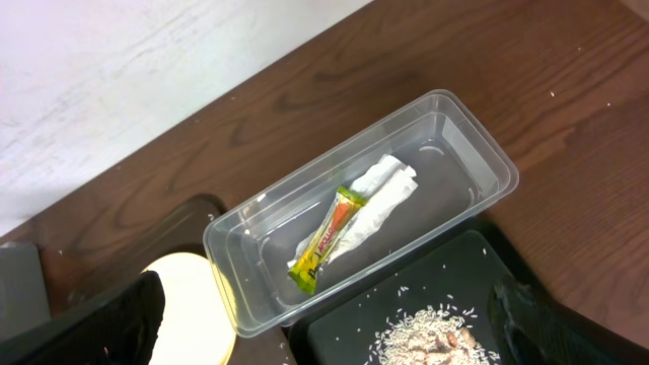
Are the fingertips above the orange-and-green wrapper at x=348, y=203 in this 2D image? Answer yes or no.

No.

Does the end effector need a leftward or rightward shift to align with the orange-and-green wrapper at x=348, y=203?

Right, that's it.

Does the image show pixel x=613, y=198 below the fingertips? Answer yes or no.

No.

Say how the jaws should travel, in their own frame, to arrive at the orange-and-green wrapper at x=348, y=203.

Go 3.2 centimetres to the right, 13.1 centimetres down and 30.2 centimetres forward.

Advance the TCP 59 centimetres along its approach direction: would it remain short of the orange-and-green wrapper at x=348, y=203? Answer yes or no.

No

